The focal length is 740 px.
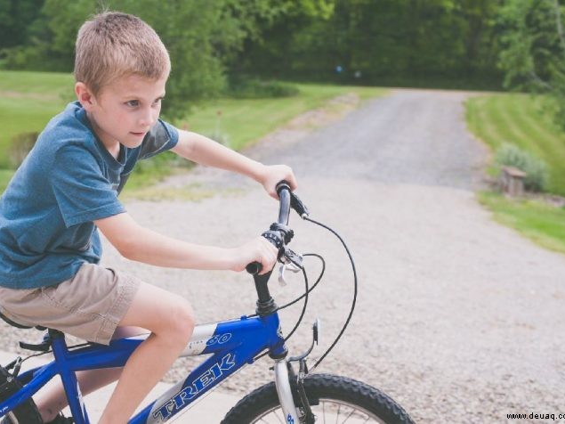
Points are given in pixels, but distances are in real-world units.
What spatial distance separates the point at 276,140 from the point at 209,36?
459 cm

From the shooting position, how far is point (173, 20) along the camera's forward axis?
547 inches

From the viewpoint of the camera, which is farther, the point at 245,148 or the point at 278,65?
the point at 278,65

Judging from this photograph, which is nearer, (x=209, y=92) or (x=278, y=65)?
(x=209, y=92)

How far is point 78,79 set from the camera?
2.03 metres

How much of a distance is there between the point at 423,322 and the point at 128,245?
379cm

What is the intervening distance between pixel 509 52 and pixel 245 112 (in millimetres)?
11125

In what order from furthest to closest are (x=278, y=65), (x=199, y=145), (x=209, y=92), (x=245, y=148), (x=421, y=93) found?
(x=278, y=65)
(x=421, y=93)
(x=245, y=148)
(x=209, y=92)
(x=199, y=145)

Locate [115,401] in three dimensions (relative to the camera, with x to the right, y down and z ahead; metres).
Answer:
(-0.49, 0.56, 2.19)

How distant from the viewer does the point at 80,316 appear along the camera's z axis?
2117 mm

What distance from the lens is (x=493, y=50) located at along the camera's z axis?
4651cm

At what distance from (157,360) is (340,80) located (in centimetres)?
4176

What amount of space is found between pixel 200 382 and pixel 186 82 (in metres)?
12.5

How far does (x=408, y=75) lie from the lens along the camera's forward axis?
44773 millimetres

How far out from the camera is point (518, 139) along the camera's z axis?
21536mm

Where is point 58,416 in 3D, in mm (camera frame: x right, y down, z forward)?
(-738, 673, 2451)

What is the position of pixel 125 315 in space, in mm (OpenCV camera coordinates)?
(-447, 294, 2114)

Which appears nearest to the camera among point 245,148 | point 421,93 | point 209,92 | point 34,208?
point 34,208

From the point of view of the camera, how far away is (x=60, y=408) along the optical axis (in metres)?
2.46

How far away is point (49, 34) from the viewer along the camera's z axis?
28.1m

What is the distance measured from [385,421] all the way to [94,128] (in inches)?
47.6

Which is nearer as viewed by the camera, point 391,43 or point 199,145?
point 199,145

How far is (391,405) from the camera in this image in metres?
2.23
